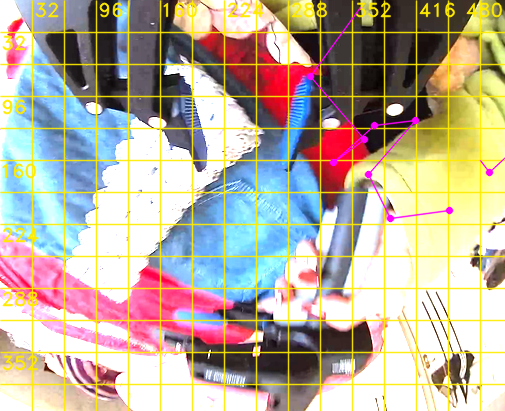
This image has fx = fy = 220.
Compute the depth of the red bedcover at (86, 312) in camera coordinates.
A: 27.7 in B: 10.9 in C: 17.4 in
B: 10.9 in
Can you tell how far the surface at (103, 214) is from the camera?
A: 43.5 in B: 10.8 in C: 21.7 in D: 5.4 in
D: 5.4 in
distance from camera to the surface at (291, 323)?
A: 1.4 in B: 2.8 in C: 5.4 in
C: 5.4 in
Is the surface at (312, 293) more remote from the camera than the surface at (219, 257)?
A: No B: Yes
A: No
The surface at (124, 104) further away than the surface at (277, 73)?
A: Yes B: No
B: No
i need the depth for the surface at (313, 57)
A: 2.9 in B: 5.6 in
B: 5.6 in
